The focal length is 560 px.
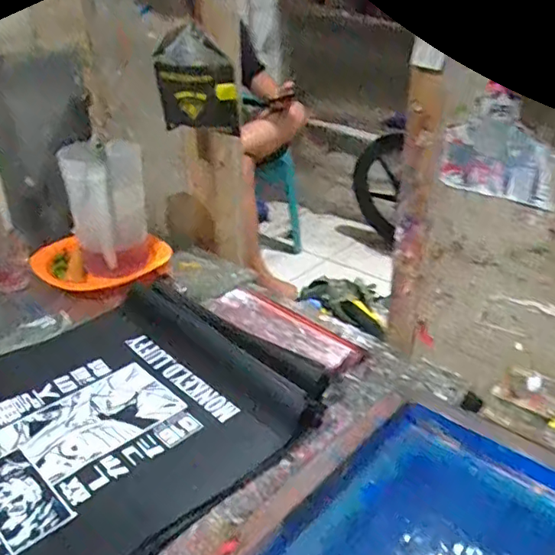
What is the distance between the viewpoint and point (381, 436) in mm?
625

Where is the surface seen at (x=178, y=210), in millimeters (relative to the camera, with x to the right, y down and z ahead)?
(-213, -144, 1214)

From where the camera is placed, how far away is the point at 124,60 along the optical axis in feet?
3.806

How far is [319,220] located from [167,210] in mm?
1564

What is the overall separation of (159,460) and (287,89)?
5.658ft

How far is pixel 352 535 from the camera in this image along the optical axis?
536mm

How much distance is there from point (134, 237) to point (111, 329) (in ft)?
0.740

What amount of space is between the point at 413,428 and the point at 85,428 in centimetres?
38.2

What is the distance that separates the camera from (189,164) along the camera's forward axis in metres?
1.139

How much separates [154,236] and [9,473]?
555 millimetres

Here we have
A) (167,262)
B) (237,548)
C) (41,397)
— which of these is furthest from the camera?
(167,262)

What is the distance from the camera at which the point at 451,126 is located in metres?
0.724

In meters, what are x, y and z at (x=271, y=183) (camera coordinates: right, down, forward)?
(-0.026, -0.430, 2.564)

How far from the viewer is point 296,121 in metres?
2.193

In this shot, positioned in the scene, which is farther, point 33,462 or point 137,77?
point 137,77

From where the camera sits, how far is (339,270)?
2425 millimetres

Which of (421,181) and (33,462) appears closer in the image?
(33,462)

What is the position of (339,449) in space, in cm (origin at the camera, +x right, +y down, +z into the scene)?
(6.6, 18.3, 60.0)

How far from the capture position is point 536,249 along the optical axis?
71.1 centimetres

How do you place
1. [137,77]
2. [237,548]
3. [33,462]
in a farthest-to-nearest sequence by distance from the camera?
[137,77] → [33,462] → [237,548]

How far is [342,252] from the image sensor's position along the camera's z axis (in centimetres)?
258.3

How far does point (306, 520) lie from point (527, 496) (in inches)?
9.36
